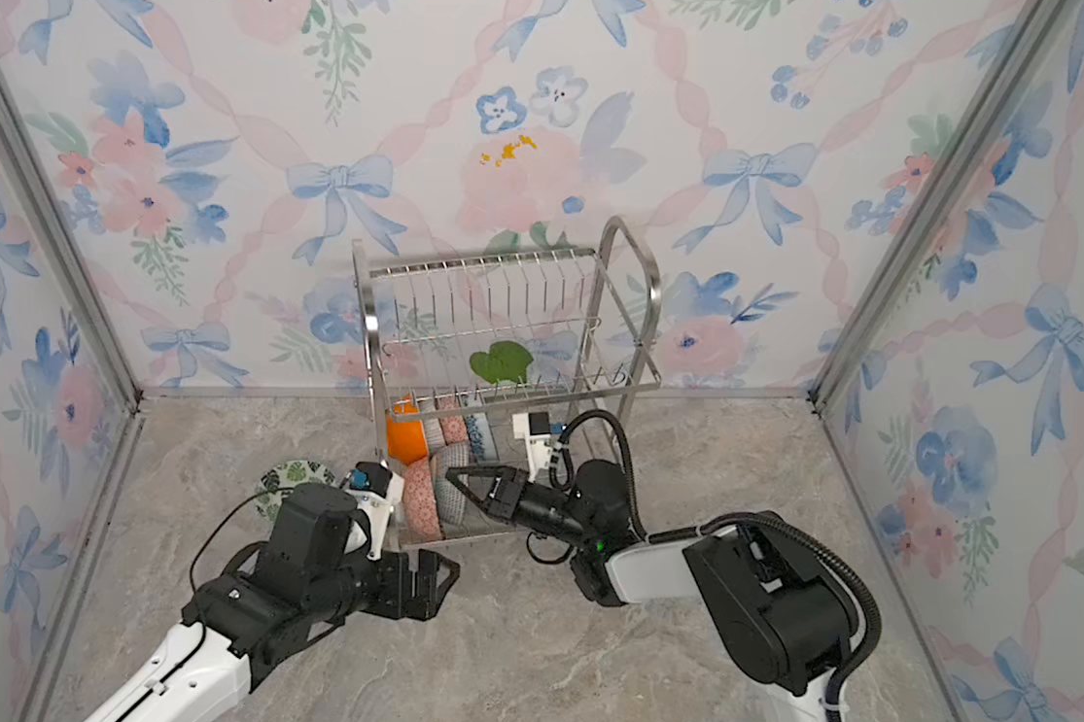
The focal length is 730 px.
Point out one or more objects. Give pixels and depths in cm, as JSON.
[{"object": "green leaf pattern bowl", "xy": [273, 481], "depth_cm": 106.0}, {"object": "white bowl orange outside", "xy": [408, 445], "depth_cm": 100.9}, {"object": "green leaf-shaped dish", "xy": [505, 361], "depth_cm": 88.2}]
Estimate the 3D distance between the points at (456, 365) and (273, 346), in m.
0.440
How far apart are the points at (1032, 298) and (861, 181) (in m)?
0.263
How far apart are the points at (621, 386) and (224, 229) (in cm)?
60.0
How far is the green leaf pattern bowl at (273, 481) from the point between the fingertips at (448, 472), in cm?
28.6
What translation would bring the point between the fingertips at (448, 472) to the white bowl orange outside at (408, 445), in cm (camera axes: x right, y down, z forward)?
-5.4, -3.7, 8.2
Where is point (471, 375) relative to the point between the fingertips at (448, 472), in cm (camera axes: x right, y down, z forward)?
2.6, -11.7, -5.2
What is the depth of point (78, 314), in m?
1.095
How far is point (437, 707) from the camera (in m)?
0.892
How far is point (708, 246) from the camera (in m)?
1.057
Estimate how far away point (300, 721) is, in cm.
87.9
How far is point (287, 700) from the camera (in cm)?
90.0
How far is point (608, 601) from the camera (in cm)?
82.0
